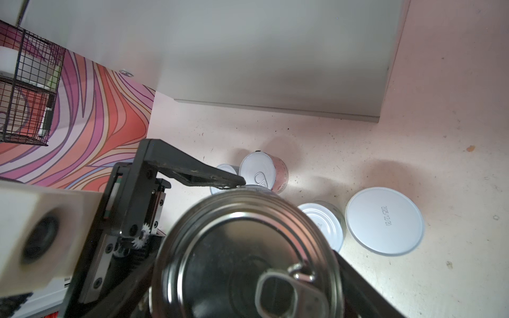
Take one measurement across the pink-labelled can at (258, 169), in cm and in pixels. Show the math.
Real size ≈ 9.1 cm
Edges: (241, 164), (288, 178)
Size in the image = √((288 − 241)² + (178 − 164)²) = 49 px
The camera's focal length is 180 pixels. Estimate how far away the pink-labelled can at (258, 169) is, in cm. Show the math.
Distance from the camera = focal length × real size / size in the image = 180 × 9.1 / 49 = 33.4 cm
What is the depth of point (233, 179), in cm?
14.8
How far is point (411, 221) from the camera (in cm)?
19.9
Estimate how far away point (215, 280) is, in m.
0.083
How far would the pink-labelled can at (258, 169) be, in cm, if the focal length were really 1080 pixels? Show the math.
Distance from the camera = focal length × real size / size in the image = 1080 × 9.1 / 49 = 200.6 cm
